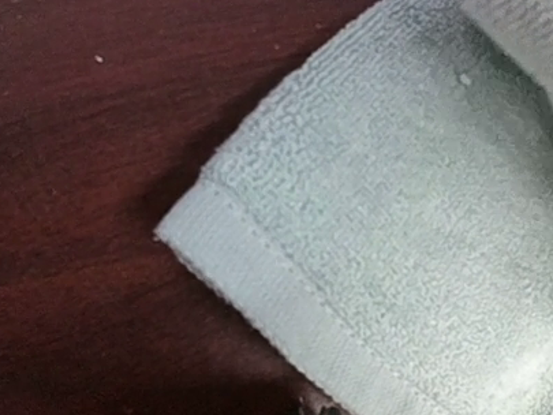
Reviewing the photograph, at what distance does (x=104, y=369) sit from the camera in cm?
8.8

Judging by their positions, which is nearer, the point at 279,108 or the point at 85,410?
the point at 85,410

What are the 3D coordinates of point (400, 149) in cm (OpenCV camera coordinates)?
(3.0, -1.4, 10.9)

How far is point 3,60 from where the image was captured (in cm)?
9.1

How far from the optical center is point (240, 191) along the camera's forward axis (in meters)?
0.099

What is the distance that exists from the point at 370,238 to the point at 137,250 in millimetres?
52

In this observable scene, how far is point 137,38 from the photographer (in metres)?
0.102

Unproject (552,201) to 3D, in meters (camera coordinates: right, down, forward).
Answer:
(0.082, -0.001, 0.120)

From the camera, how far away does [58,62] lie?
95 millimetres

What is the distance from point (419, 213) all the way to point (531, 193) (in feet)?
0.133

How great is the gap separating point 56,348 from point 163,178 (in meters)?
0.043

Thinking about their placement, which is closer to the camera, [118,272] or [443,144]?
[118,272]

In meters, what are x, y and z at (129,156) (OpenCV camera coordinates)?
(-0.032, -0.011, 0.097)

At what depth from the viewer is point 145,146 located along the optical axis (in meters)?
0.098

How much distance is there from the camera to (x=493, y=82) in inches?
4.74

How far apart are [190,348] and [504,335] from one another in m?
0.081

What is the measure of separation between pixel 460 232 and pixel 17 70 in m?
0.115

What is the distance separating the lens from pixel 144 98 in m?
0.100

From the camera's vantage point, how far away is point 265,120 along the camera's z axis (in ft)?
0.341

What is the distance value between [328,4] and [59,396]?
119mm
